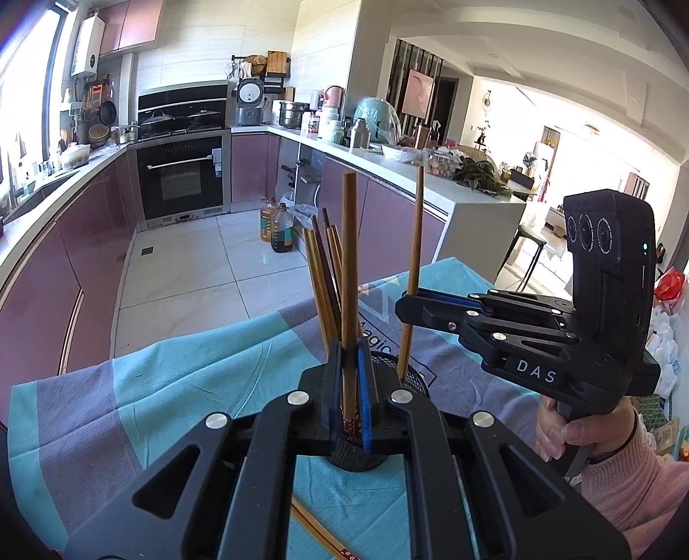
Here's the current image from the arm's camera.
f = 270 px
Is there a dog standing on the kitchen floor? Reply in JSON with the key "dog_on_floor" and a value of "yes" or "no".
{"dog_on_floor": "no"}
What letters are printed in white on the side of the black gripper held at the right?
DAS
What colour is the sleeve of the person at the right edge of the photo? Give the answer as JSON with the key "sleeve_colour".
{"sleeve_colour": "pink"}
What's the z-distance of the upright wooden chopstick @ (x=350, y=259) from the camera in feet?
0.4
Work out how far the surface at (x=351, y=50) is from the camera's viewpoint. In feet, please.
4.2
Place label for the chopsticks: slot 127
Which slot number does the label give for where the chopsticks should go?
The label says the chopsticks should go in slot 127.
